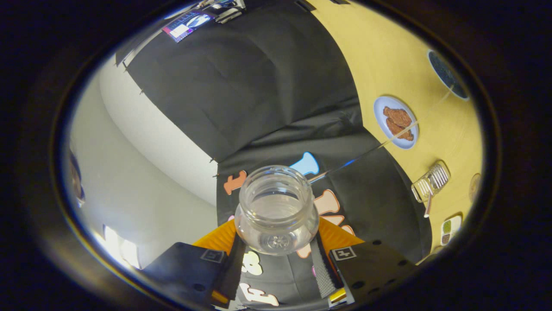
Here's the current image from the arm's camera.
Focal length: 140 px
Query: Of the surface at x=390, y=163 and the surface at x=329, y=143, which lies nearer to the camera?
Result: surface at x=390, y=163
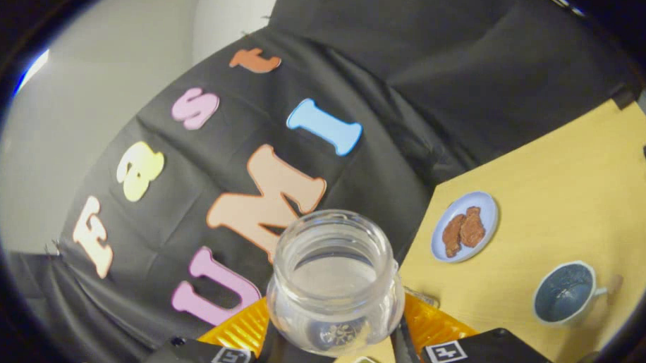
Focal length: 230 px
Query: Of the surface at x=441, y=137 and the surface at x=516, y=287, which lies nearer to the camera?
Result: surface at x=516, y=287
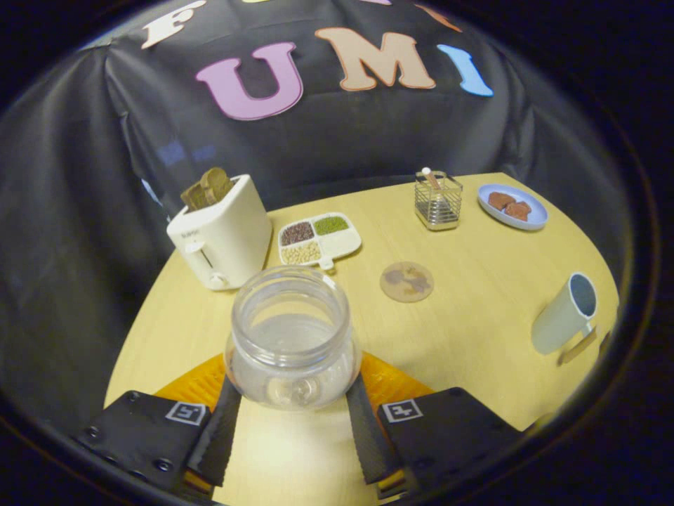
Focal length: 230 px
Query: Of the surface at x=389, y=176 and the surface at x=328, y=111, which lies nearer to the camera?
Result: surface at x=328, y=111
